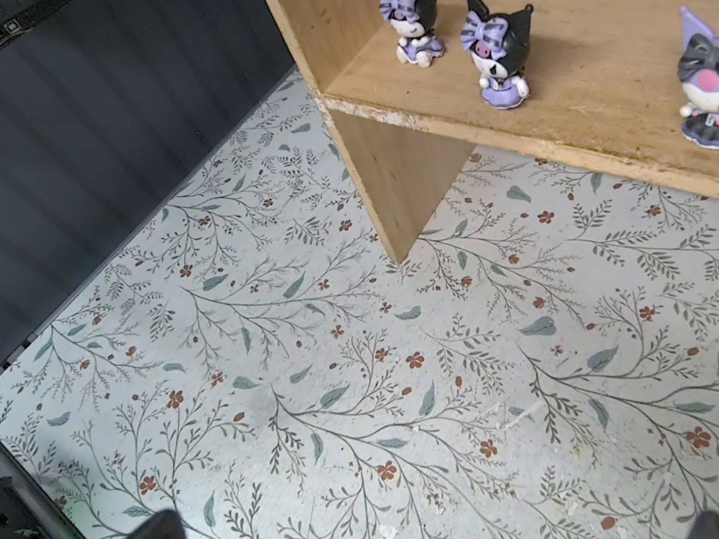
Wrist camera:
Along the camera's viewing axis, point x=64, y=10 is 67.6 cm out.
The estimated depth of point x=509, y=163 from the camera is 57.5 cm.
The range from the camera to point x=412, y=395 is 46.4 cm.
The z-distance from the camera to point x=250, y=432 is 50.7 cm.
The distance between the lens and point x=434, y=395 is 45.7 cm.
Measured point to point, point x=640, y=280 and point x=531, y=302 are 10.3 cm apart.
